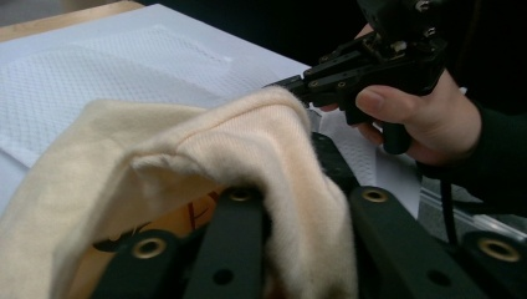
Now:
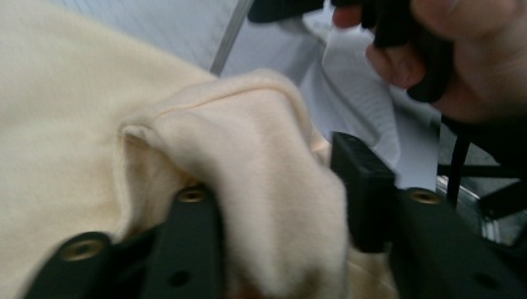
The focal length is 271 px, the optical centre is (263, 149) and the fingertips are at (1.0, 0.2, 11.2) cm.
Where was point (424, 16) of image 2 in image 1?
[365, 111]
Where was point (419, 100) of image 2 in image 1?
[392, 152]
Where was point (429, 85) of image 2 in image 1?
[395, 143]
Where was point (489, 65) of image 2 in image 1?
[423, 132]
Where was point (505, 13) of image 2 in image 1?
[410, 109]
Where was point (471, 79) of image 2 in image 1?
[419, 139]
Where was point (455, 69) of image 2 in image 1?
[409, 134]
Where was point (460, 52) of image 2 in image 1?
[405, 126]
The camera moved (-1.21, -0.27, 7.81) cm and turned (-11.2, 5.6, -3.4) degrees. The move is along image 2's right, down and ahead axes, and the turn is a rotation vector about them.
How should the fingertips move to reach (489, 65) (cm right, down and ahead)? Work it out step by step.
Same point in image 1: (423, 132)
Lens distortion: small
Corrected for the turn = (423, 132) rotated by (11.2, -5.6, 3.4) degrees = (395, 88)
Shift in x = 395 - 489 = -94 px
Pixels from centre = 395 - 263 = 132 px
Depth = (focal length * move right - pixels from centre * move ahead) / shift = (271 * (-1.21) - 132 * 7.81) / (-94) = (-327.91 - 1030.92) / (-94) = -1358.83 / (-94) = 14.5 cm
Right of the camera ~ 12.2 cm
Down from the camera ~ -4.6 cm
From the fingertips = (right, down, depth) - fingertips = (12.2, -4.6, 14.5) - (1.0, 0.2, 11.2) = (11.2, -4.8, 3.3) cm
If I closed now, would that point be between the fingertips? no
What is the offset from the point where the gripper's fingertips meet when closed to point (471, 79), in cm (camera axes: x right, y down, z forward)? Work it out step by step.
Same point in image 1: (419, 139)
Lens distortion: small
Corrected for the turn = (419, 139) rotated by (11.2, -5.6, 3.4) degrees = (390, 95)
Shift in x = 390 - 471 = -81 px
Pixels from centre = 390 - 263 = 127 px
Depth = (focal length * move right - pixels from centre * move ahead) / shift = (271 * (-1.21) - 127 * 7.81) / (-81) = (-327.91 - 991.87) / (-81) = -1319.78 / (-81) = 16.3 cm
Right of the camera ~ 12.7 cm
Down from the camera ~ -4.3 cm
From the fingertips = (right, down, depth) - fingertips = (12.7, -4.3, 16.3) - (1.0, 0.2, 11.2) = (11.7, -4.5, 5.1) cm
If I closed now, would that point be between the fingertips? no
